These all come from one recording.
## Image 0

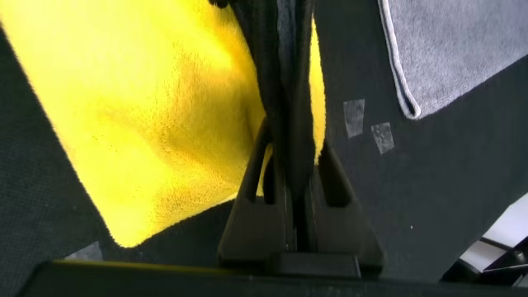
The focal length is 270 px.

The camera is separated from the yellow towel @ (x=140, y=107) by 6 in.
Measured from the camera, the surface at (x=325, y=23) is 8 in away.
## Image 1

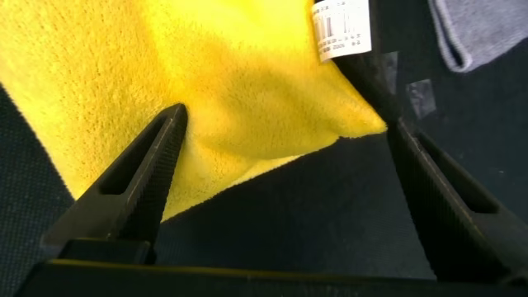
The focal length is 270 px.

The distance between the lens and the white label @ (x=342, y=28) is 4 in.
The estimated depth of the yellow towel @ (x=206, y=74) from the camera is 5 in.
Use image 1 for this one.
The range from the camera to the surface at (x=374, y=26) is 7 in.
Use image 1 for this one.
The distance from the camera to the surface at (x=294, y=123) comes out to 5 in.
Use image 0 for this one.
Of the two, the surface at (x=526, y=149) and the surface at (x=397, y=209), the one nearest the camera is the surface at (x=397, y=209).
